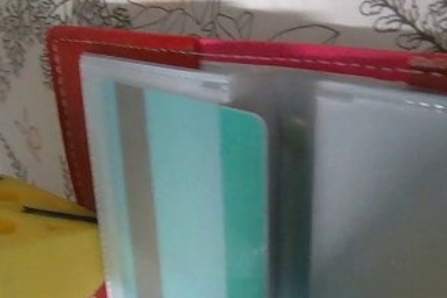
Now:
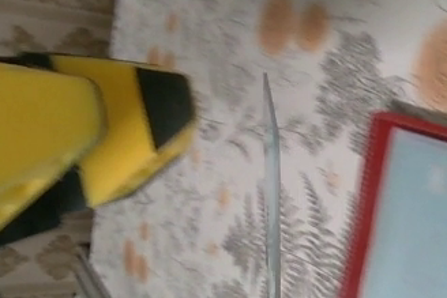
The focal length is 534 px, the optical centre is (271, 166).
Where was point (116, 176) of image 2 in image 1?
out of view
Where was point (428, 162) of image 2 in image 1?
[137, 95]
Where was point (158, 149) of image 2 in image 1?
out of view
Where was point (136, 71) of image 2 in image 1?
moved
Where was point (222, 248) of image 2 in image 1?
out of view
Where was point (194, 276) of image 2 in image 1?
out of view
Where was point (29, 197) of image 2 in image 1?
out of view
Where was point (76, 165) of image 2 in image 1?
out of view
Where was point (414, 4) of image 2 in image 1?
out of view
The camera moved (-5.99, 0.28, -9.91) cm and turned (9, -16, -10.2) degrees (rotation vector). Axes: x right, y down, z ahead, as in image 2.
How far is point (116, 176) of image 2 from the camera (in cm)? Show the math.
In image 1: out of view, so can't triangulate
Estimated depth ≈ 18.3 cm
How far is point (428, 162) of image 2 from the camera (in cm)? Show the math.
In image 1: (137, 95)
Lens distortion: small
Corrected for the turn = (137, 95) rotated by (-9, 16, 10.2) degrees = (296, 171)
Disparity in x = 296 - 428 = -132 px
Pixels from centre = 296 - 271 = 25 px
Depth = (focal length * move right - pixels from centre * move ahead) / disparity = (534 * (-5.99) - 25 * (-9.91)) / (-132) = (-3198.66 - (-247.75)) / (-132) = -2950.91 / (-132) = 22.4 cm
